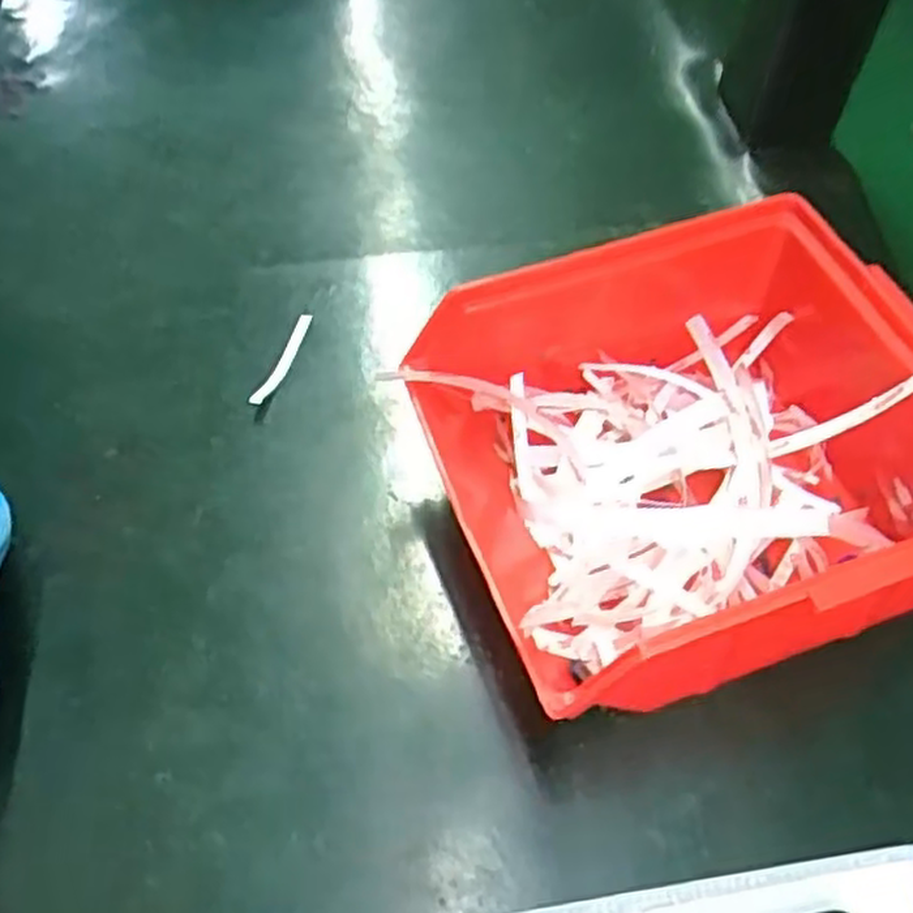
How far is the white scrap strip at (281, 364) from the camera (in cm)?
32.5
